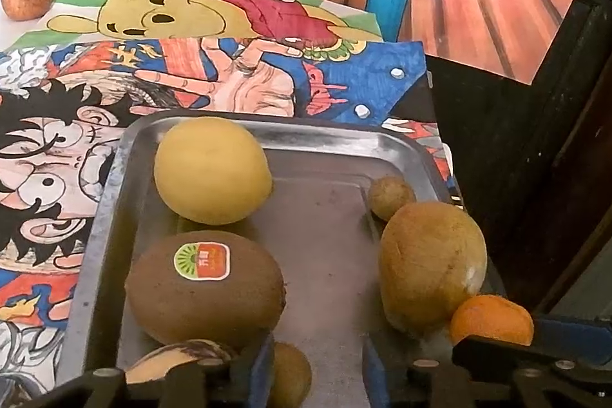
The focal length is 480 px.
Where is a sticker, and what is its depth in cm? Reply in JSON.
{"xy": [197, 262], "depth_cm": 17.3}
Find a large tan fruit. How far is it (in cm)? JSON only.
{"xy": [433, 258], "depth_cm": 20.5}
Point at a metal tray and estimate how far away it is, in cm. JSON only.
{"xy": [315, 223], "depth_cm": 27.2}
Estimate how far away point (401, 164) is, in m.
0.33
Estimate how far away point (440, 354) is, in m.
0.22
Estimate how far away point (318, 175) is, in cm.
30.4
